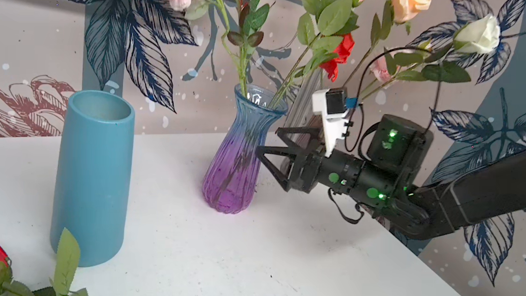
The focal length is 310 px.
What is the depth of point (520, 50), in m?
0.591
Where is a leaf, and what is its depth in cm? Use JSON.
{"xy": [465, 127], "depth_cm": 67.5}
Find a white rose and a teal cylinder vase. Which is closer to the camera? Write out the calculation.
White rose: pixel (477, 37), depth ≈ 48.3 cm
Teal cylinder vase: pixel (99, 121), depth ≈ 33.4 cm
Compare the depths: 33.4 < 48.3
Closer to the camera: teal cylinder vase
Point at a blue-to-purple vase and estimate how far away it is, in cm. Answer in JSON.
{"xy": [229, 181], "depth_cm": 59.5}
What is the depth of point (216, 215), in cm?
62.0
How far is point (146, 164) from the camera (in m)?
0.676
